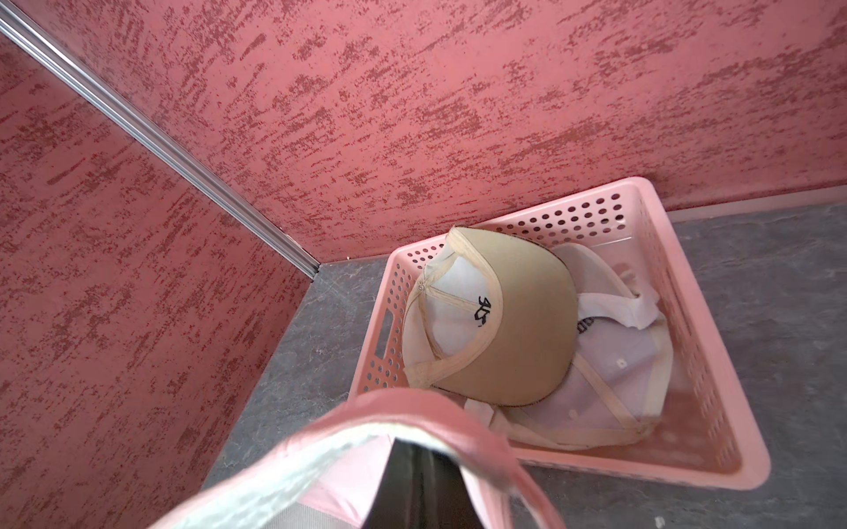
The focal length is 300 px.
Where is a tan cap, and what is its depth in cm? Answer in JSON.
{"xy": [513, 302], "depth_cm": 34.0}
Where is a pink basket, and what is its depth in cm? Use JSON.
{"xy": [704, 448], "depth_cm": 22.7}
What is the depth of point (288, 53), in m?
0.368
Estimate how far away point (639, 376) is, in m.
0.252
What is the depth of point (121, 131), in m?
0.550
